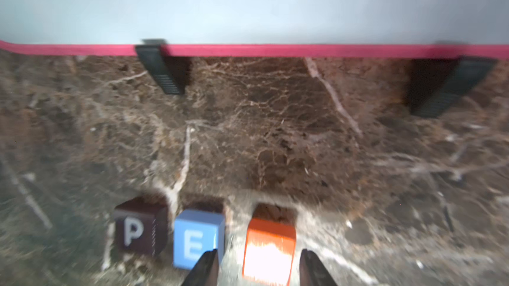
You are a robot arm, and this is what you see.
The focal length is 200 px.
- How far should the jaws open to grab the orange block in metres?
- About 0.028 m
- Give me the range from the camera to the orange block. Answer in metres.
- About 0.117 m
